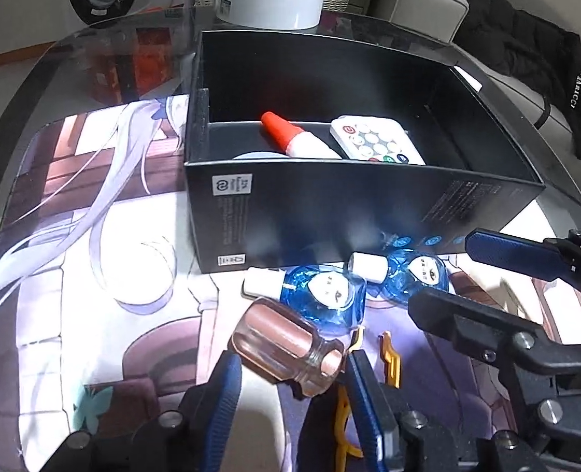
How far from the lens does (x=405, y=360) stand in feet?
0.469

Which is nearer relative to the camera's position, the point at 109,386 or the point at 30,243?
the point at 109,386

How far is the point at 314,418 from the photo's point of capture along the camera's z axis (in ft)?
0.401

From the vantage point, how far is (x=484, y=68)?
0.722 m

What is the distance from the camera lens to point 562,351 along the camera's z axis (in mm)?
67

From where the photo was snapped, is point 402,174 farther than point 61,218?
No

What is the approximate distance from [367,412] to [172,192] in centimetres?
15.3

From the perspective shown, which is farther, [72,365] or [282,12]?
[282,12]

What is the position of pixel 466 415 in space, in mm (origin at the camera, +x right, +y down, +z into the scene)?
(94, 92, 130)

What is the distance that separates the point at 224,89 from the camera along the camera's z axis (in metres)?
0.189

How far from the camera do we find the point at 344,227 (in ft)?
0.449

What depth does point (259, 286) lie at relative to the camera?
14.1 centimetres

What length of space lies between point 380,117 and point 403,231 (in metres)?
0.119

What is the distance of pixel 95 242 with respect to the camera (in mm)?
151

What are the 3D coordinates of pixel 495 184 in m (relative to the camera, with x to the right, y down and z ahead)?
(0.094, -0.027, 0.124)

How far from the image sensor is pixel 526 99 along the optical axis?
2.389 ft

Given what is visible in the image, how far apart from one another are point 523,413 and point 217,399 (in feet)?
0.297

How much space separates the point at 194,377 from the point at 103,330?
0.050 metres

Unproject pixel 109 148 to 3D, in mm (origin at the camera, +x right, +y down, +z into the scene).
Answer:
(-124, -64, 189)

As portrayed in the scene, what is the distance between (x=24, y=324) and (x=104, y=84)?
3.194ft

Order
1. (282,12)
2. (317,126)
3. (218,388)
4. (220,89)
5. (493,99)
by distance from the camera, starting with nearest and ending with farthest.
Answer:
(218,388), (220,89), (317,126), (282,12), (493,99)

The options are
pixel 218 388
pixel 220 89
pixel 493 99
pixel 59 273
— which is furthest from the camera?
pixel 493 99

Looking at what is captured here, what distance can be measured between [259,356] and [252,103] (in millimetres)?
162
